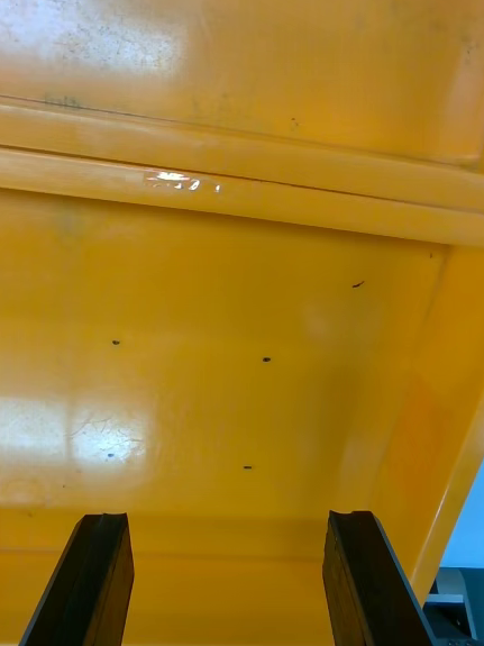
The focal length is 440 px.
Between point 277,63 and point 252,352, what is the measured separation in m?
0.162

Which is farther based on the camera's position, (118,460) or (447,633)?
(447,633)

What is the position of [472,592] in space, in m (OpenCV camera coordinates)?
(0.340, 0.398, 0.656)

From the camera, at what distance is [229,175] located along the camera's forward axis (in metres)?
0.178

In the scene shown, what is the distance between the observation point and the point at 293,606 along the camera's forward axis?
32.5cm

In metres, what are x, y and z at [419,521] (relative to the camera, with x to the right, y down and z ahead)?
(0.110, 0.124, 0.276)

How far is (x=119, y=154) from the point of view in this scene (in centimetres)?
17.2

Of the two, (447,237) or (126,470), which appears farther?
(126,470)

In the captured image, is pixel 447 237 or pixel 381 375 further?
pixel 381 375

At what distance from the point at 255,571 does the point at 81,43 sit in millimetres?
366

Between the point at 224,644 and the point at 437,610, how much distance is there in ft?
1.664

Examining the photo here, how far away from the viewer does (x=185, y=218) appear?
0.804ft

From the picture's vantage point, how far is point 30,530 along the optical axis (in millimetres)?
318

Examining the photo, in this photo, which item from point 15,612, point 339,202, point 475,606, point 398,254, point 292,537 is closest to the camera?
point 339,202

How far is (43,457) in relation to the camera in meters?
0.295

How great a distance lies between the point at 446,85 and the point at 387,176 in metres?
0.095

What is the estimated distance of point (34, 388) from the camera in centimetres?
27.5

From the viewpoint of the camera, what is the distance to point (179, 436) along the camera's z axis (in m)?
0.299

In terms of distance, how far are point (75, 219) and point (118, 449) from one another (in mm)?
155

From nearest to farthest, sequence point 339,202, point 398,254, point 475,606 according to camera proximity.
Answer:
point 339,202, point 398,254, point 475,606

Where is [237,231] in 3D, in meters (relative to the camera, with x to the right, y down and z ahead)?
(-0.003, -0.052, 0.251)

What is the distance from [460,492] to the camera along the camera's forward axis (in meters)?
0.256

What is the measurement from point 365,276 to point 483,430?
107mm
